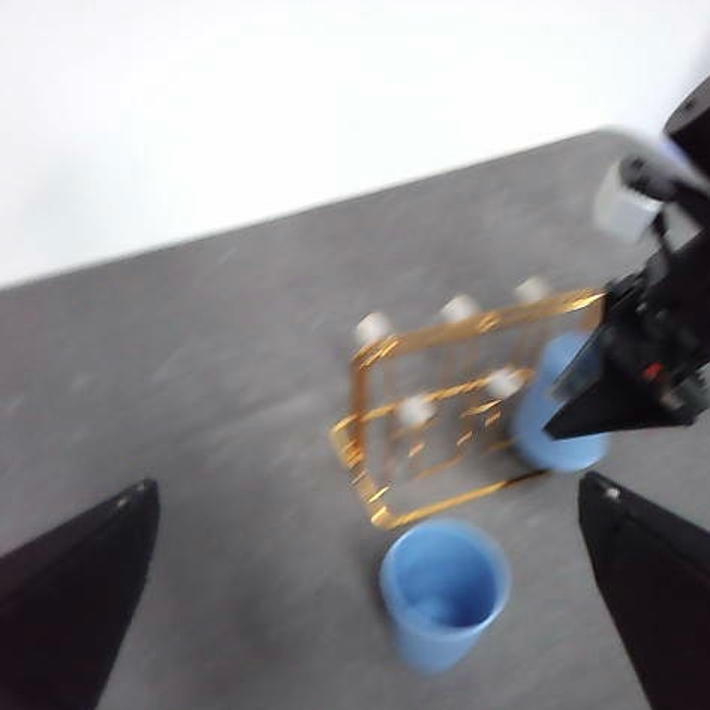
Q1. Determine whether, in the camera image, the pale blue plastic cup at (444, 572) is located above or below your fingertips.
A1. below

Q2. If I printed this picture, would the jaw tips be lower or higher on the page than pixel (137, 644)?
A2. higher

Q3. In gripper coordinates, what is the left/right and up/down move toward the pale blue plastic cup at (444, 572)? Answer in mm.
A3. 57 mm to the right, 270 mm down

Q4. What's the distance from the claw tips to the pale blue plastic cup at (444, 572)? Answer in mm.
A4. 426 mm

